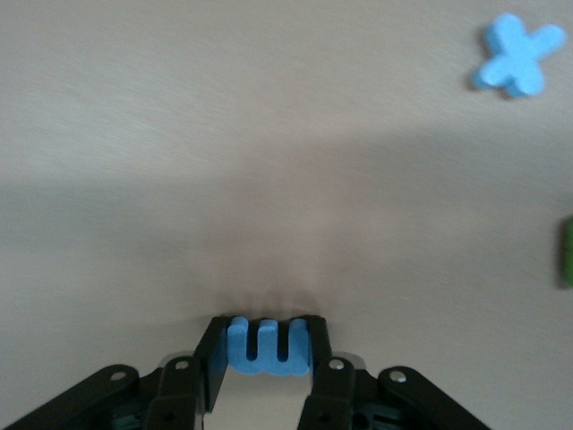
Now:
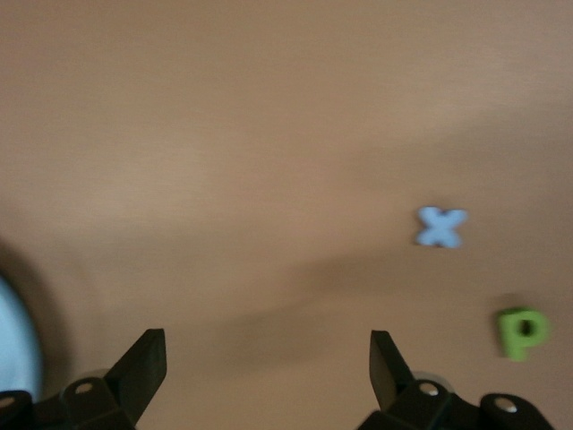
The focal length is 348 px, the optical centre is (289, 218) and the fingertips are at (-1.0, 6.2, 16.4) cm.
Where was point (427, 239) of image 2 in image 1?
[495, 74]
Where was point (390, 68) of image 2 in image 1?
out of view
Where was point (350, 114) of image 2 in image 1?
out of view
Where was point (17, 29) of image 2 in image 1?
out of view
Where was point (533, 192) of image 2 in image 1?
out of view
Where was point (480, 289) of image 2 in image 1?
[554, 176]
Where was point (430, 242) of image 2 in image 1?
[497, 81]
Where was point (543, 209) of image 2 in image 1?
out of view
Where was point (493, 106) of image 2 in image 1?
out of view
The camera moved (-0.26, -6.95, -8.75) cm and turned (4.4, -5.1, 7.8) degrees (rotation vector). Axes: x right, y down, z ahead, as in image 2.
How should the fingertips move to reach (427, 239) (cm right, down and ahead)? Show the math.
In image 1: (495, 74)
Lens distortion: small
Corrected for the turn = (495, 74) rotated by (-4.4, 5.1, -7.8) degrees = (511, 68)
Disparity in y = 68 − 239 = -171 px
Pixels from centre = 68 − 218 = -150 px
Depth = (focal length × move down − pixels from centre × move ahead) ÷ disparity = (348 × (-6.95) − (-150) × (-8.75)) ÷ (-171) = (-2418.6 − 1312.5) ÷ (-171) = -3731.1 ÷ (-171) = 21.8 cm
Right of the camera = (x − centre x) × depth ÷ focal length = (427 − 289) × 21.8 ÷ 348 = 8.6 cm
Down from the camera = (y − centre y) × depth ÷ focal length = (239 − 218) × 21.8 ÷ 348 = 1.3 cm
From the fingertips = (right, down, depth) − fingertips = (8.6, 1.3, 21.8) − (-1.0, 6.2, 16.4) = (9.6, -4.9, 5.4) cm
Between the fingers? no
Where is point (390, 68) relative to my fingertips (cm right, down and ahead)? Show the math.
In image 1: out of view, so can't triangulate
Depth ≈ 20.9 cm
Right of the camera = (x − centre x) × depth ÷ focal length = (390 − 289) × 20.9 ÷ 348 = 6.1 cm
Down from the camera = (y − centre y) × depth ÷ focal length = (68 − 218) × 20.9 ÷ 348 = -9.0 cm
From the fingertips = (right, down, depth) − fingertips = (6.1, -9.0, 20.9) − (-1.0, 6.2, 16.4) = (7.1, -15.2, 4.5) cm
Between the fingers? no
